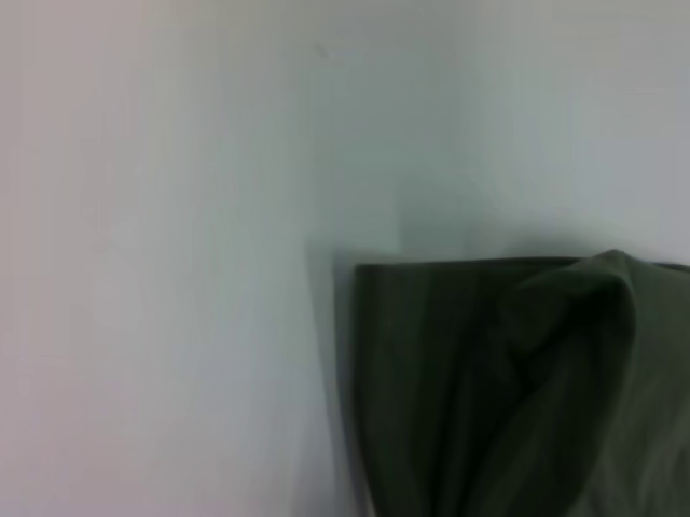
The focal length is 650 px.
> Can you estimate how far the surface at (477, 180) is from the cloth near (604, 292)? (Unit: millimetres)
60
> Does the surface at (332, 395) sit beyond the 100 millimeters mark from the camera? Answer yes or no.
Yes.
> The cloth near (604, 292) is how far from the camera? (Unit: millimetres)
226
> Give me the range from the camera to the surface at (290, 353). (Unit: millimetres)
189
